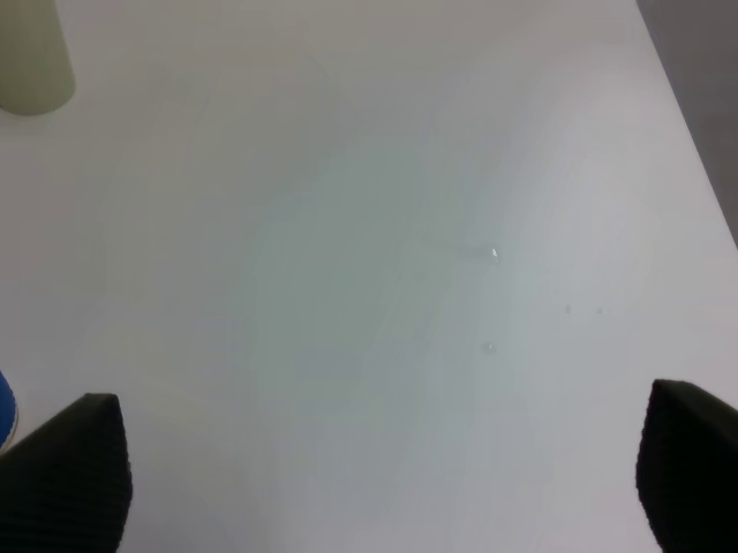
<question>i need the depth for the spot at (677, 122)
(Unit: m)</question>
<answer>0.544m</answer>
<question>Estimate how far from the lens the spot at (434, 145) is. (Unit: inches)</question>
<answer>19.5in</answer>
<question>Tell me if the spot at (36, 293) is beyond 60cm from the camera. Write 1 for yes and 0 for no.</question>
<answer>0</answer>
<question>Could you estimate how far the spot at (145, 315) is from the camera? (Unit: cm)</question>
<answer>38.6cm</answer>
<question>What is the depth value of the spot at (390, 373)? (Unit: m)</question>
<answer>0.381m</answer>
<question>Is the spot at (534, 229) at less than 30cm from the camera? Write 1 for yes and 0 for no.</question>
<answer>0</answer>
